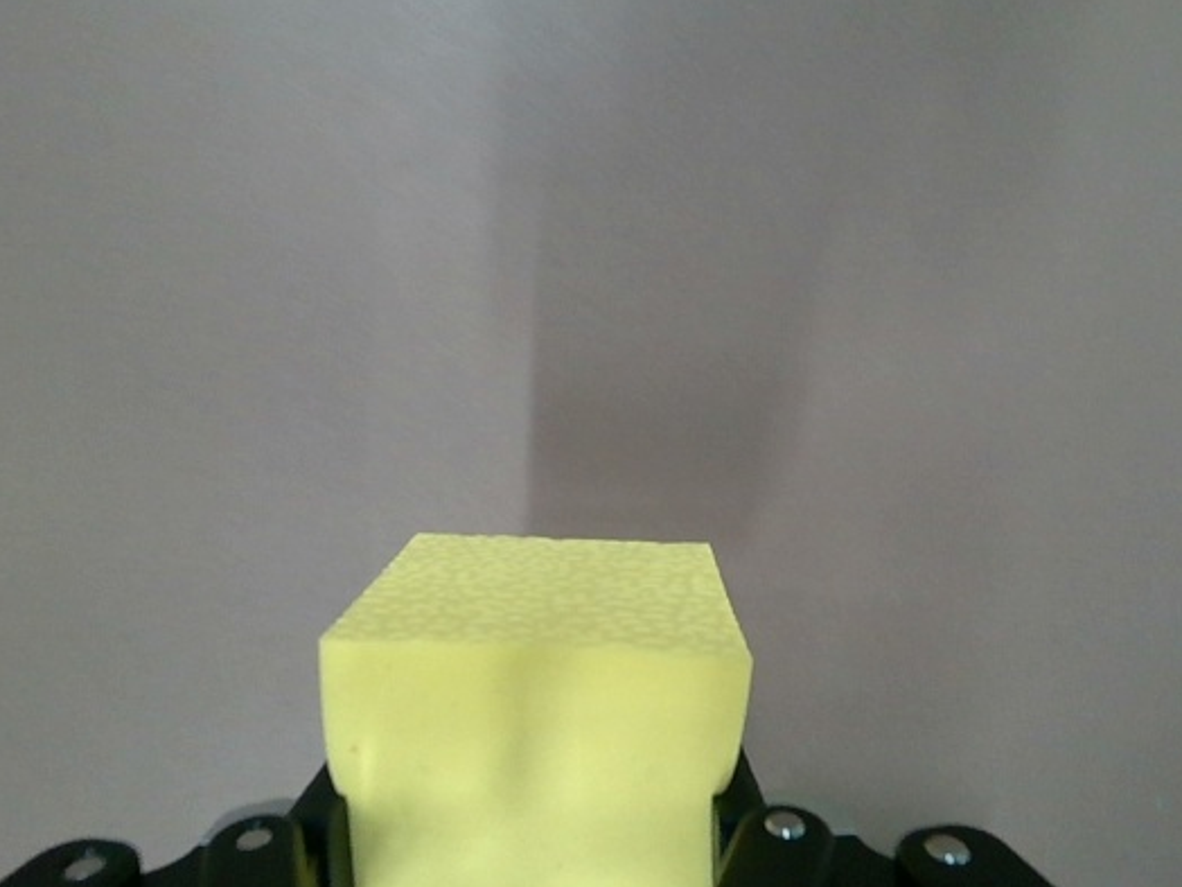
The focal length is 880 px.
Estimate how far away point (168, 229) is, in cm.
23.5
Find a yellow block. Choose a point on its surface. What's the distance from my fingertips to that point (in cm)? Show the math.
Where the fingertips would meet: pixel (543, 745), depth: about 16.4 cm
Yellow block: pixel (533, 696), depth: about 11.8 cm
Ahead = object depth - fingertip depth = 11.8 - 16.4 = -4.6 cm
Right of the fingertips: about 0.2 cm
Down from the fingertips: about -2.3 cm
Total distance = sqrt(ahead^2 + right^2 + down^2) = sqrt((-4.6)^2 + 0.2^2 + (-2.3)^2) = 5.1 cm
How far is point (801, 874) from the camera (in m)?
0.103
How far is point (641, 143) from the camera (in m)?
0.230
